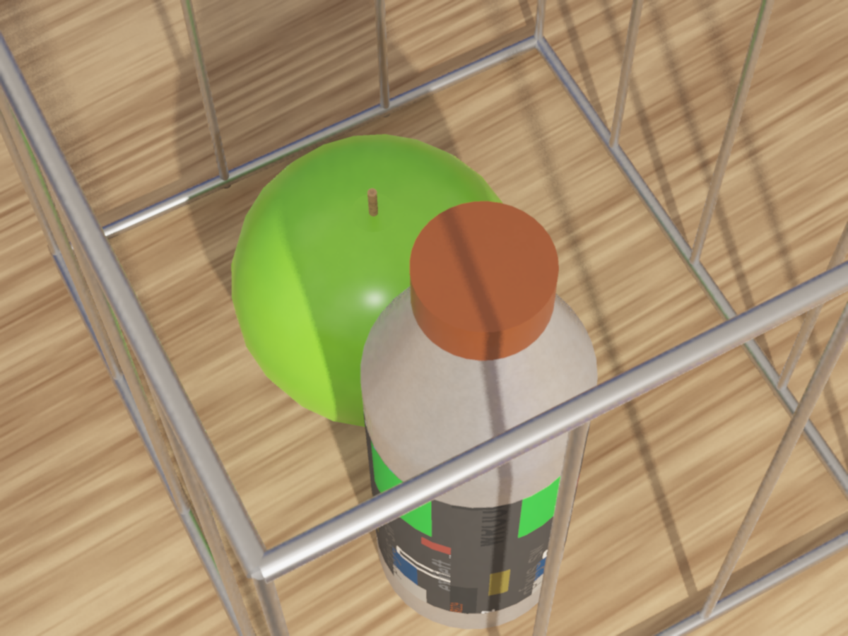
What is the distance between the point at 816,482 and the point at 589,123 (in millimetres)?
138

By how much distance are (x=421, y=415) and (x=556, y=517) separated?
2.17 inches

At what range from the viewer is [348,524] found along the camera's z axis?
257 millimetres

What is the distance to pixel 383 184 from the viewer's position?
44.3 cm

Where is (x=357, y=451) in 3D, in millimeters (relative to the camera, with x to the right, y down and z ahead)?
(-20, 39, 491)

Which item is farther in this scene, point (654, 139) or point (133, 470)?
point (654, 139)

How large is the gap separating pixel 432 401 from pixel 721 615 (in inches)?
5.99

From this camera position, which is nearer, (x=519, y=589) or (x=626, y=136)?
(x=519, y=589)

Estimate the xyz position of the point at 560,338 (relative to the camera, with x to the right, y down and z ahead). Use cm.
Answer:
(2.9, 0.4, 35.4)

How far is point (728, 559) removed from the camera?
1.366 ft

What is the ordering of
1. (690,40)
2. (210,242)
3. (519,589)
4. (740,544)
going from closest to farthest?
(740,544) → (519,589) → (210,242) → (690,40)

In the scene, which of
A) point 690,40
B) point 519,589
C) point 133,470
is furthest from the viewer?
point 690,40

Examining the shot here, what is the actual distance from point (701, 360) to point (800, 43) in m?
0.31

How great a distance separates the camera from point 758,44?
0.41m

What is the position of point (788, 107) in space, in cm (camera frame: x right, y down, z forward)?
(12.0, -6.9, 54.4)

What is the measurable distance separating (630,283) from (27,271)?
189mm

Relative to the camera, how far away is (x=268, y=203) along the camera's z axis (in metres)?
0.45

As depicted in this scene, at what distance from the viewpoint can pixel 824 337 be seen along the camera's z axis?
50.6 centimetres

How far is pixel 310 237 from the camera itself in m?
0.44

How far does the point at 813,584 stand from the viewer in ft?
1.54

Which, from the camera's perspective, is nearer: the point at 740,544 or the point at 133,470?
the point at 740,544

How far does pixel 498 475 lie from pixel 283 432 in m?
0.14

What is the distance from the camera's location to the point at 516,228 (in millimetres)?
336
